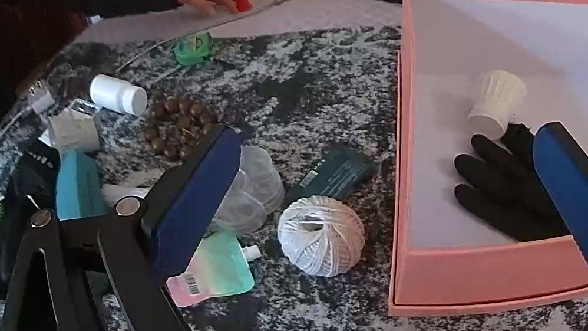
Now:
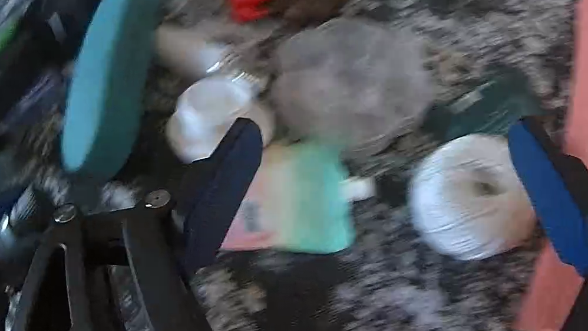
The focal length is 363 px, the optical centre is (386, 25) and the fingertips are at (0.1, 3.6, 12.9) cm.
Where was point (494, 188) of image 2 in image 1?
[318, 226]
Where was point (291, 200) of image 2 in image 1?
[213, 269]
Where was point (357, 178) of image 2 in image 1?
[251, 246]
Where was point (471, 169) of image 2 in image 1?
[300, 218]
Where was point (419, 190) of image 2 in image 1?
[281, 242]
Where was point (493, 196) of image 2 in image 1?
[317, 230]
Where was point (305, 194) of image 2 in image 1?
[220, 263]
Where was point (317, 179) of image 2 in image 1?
[226, 252]
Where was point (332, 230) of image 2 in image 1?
[243, 279]
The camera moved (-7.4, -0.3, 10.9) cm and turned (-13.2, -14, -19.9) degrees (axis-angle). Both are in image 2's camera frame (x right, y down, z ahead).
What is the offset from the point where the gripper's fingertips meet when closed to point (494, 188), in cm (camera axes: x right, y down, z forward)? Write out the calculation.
Match in image 1: (318, 226)
Lens distortion: too large to triangulate
Depth by eye ≈ 14.6 cm
Right of the camera ≈ 4.8 cm
Down from the camera ≈ 7.3 cm
Offset = (right, down, depth) − fingertips = (4.8, 7.3, 14.6) − (0.1, 3.6, 12.9) = (4.7, 3.7, 1.7) cm
Between the fingers? no
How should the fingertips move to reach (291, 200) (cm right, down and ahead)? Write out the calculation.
Match in image 1: (213, 269)
Lens distortion: too large to triangulate
Depth by eye ≈ 16.1 cm
Right of the camera ≈ -4.7 cm
Down from the camera ≈ 8.7 cm
Offset = (right, down, depth) − fingertips = (-4.7, 8.7, 16.1) − (0.1, 3.6, 12.9) = (-4.8, 5.1, 3.2) cm
Between the fingers? no
